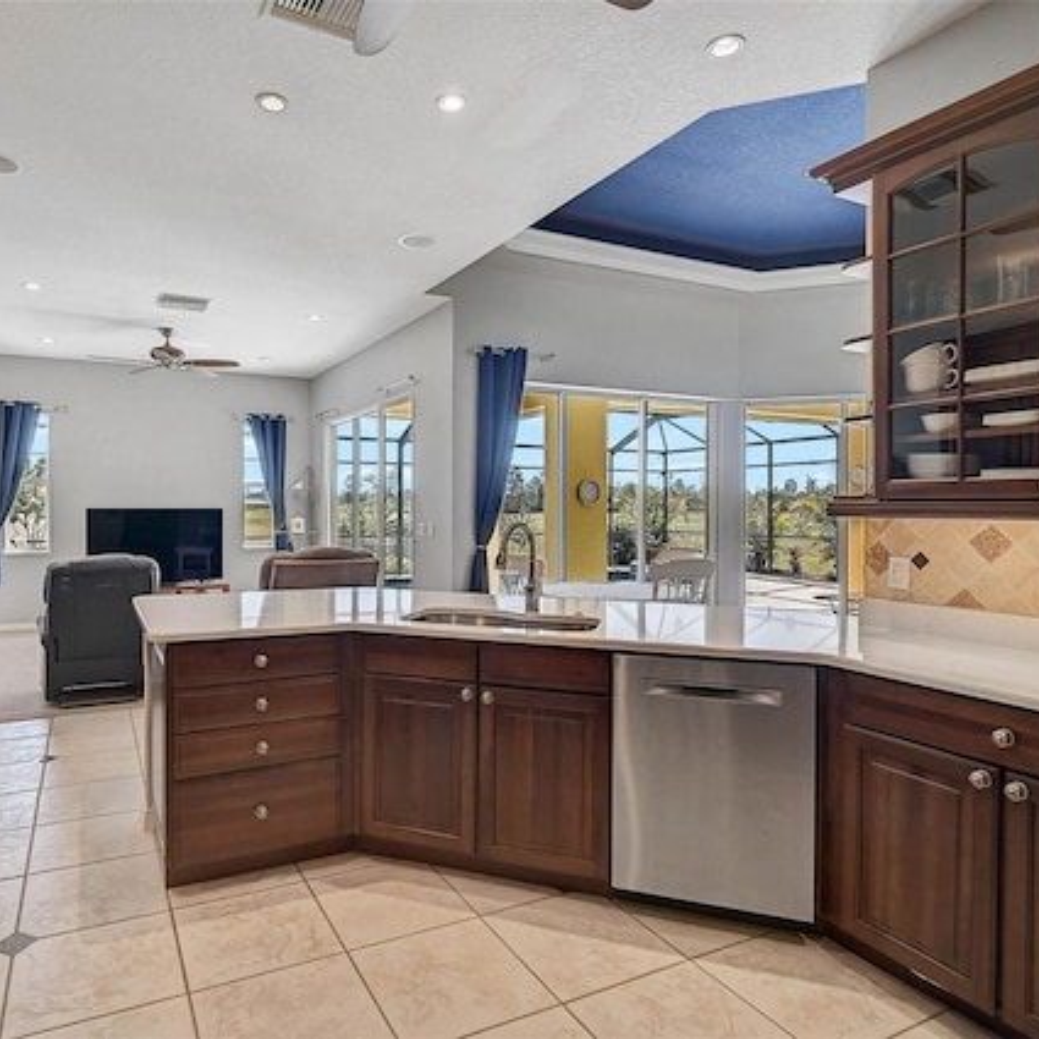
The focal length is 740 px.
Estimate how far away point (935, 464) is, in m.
2.291
